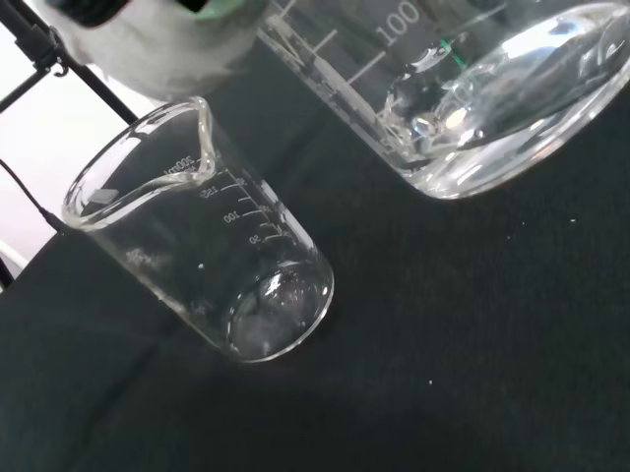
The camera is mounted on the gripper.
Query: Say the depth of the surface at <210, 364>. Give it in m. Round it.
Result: ~0.27m
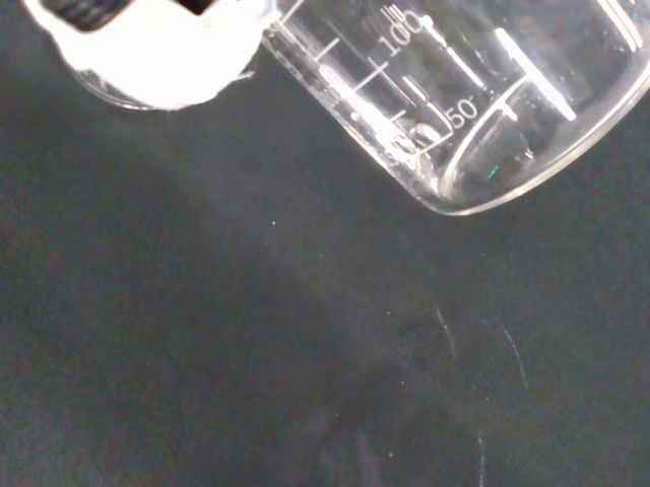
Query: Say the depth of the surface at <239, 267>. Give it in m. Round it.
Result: ~0.25m
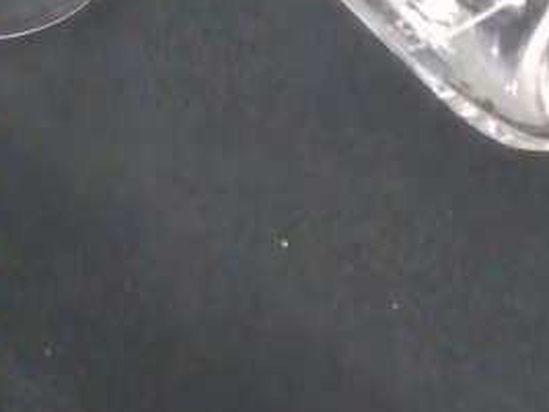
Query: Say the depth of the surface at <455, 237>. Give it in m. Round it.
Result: ~0.25m
